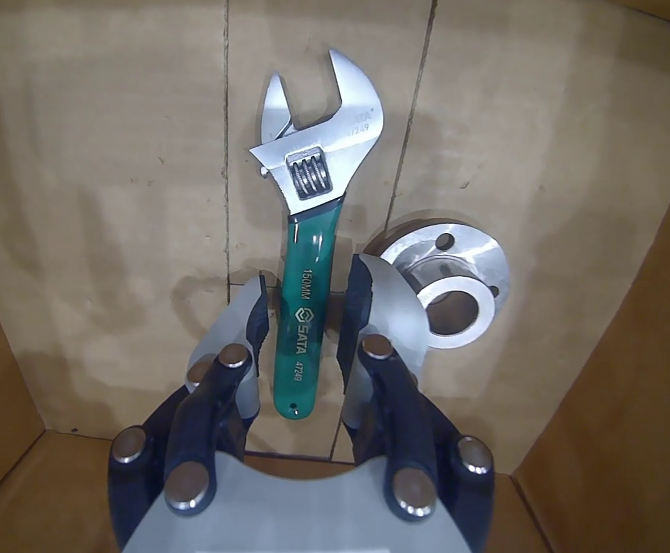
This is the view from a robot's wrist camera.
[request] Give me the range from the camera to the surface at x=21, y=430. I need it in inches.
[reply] Approximately 5.3 in.
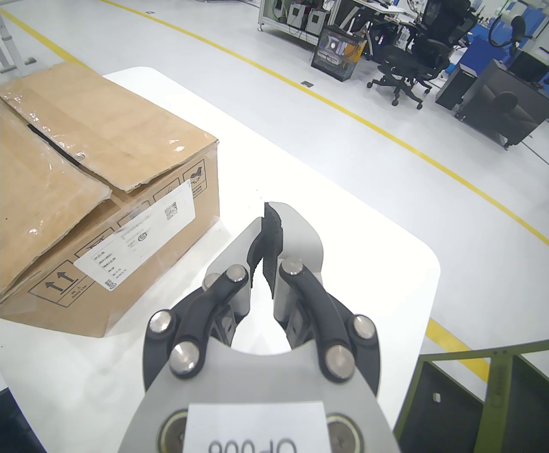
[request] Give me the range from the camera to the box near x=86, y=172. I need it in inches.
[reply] Approximately 7.5 in.
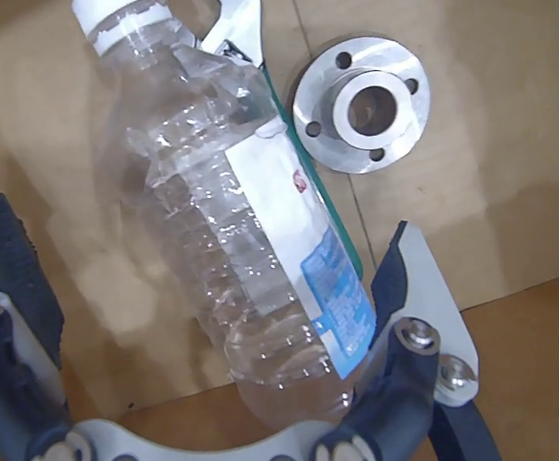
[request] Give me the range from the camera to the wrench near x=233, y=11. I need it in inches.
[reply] Approximately 5.8 in.
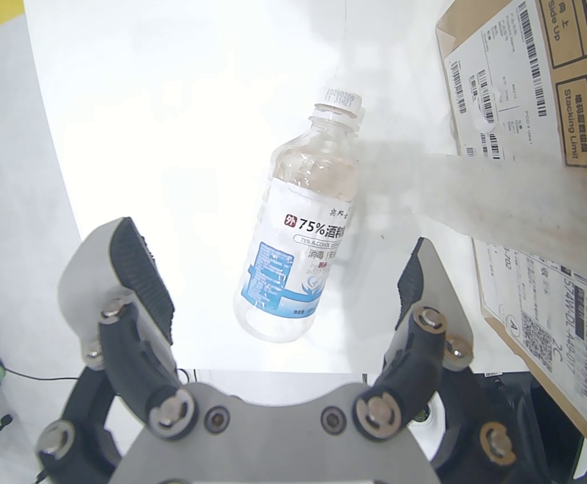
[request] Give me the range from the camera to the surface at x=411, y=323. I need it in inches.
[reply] Approximately 3.5 in.
